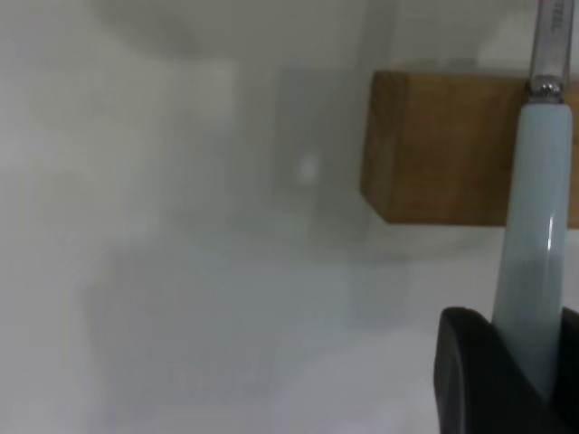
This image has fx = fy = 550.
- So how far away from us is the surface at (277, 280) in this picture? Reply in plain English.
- Looks like 165 mm.
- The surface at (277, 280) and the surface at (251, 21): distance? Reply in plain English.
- Just about 73 mm.
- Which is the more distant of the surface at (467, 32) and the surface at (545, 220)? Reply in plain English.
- The surface at (467, 32) is further.
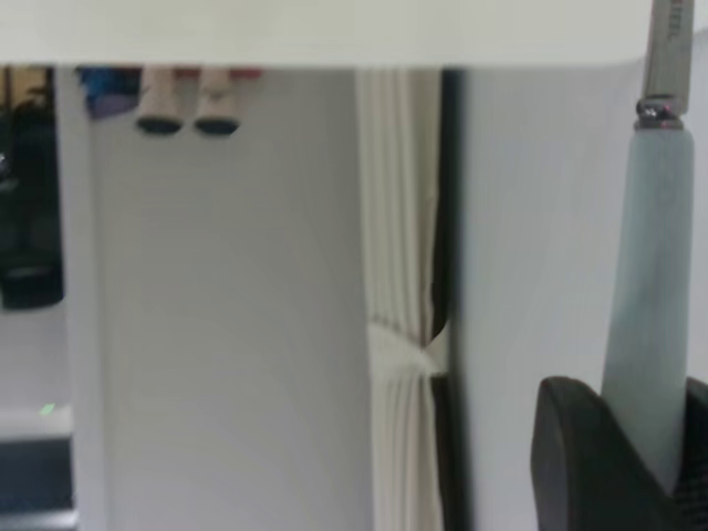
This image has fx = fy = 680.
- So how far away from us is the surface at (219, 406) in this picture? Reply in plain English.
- Looks like 1132 mm.
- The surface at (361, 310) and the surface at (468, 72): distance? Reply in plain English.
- Just about 461 mm.
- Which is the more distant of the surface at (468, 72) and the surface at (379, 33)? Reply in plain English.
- The surface at (468, 72) is further.
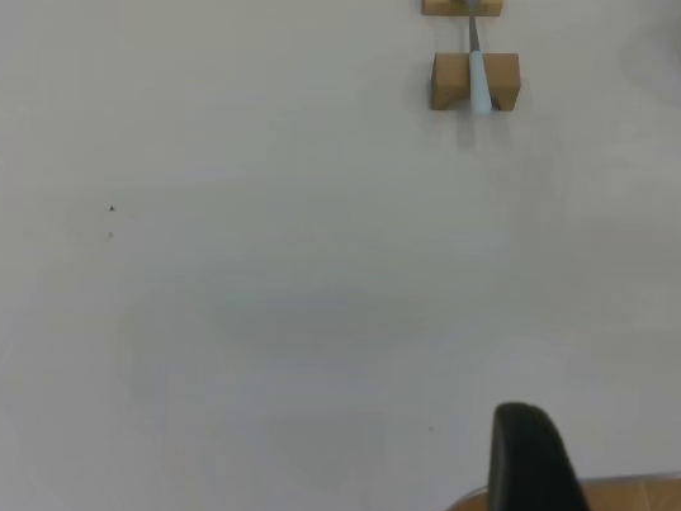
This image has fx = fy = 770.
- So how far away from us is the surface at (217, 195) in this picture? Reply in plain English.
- Looks like 551 mm.
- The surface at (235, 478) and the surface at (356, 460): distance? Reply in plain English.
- Just about 73 mm.
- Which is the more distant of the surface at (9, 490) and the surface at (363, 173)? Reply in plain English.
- The surface at (363, 173) is further.
